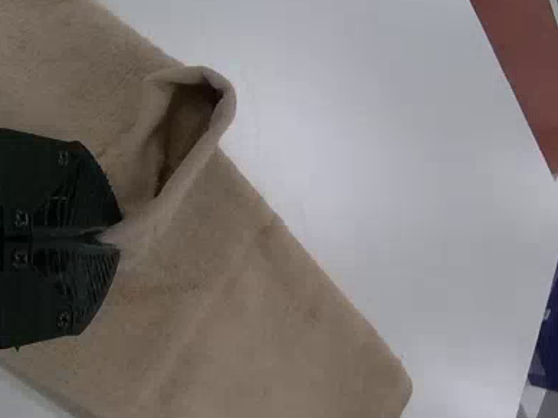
Along the camera's viewing axis, the point at <443, 401> is 53.9 cm out.
The 3D distance between the point at <202, 269> and the point at <5, 36> comes to 15.6 cm.
In the depth comparison of the point at <202, 269> and the point at <509, 161>, the closer one is the point at <202, 269>.
The depth of the point at <435, 201> is 54.2 cm.
The distance from the point at <443, 401> to the point at <509, 161> is 29.4 cm.
The range from the camera to the point at <541, 20> is 294.6 cm.
